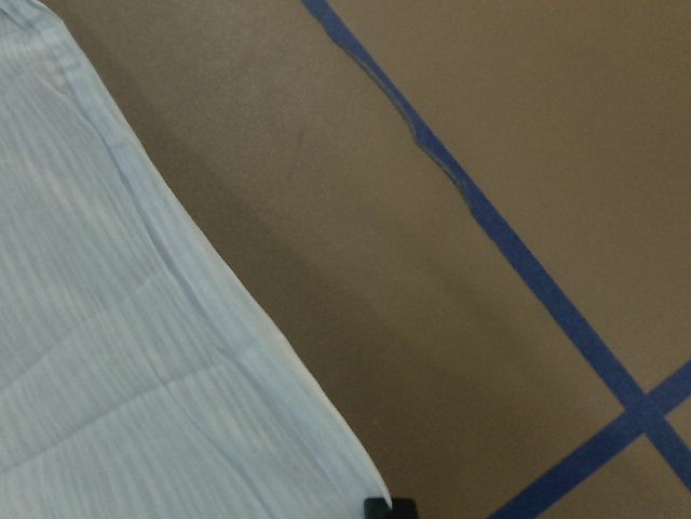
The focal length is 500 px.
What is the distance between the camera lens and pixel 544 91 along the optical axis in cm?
22.5

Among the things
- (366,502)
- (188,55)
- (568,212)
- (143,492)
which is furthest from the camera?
(188,55)

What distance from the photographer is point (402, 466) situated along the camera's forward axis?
19.1 centimetres

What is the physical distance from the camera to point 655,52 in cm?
22.7

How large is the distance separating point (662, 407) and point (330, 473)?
129 millimetres

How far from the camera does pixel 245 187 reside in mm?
222

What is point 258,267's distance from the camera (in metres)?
0.21

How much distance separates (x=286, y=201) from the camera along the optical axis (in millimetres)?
219

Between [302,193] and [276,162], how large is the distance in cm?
1.9

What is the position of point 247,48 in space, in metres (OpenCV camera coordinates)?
(-0.047, -0.100, 0.239)

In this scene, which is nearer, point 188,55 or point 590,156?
point 590,156

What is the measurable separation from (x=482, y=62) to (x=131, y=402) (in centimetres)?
21.1

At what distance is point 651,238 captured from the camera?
20.7 centimetres

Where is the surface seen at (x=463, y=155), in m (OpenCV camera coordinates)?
(0.051, -0.045, 0.220)

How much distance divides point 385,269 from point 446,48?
0.11 meters

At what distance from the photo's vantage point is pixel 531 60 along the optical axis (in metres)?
0.23

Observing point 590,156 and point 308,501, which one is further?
point 590,156

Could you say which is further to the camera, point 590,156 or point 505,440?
point 590,156

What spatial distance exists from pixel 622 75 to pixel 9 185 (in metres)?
0.28

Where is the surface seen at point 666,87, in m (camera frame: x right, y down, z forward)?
(0.143, -0.077, 0.223)

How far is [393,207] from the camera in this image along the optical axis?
216 millimetres

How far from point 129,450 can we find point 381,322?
11.0cm

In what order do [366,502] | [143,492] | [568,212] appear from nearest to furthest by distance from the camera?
[366,502] < [143,492] < [568,212]
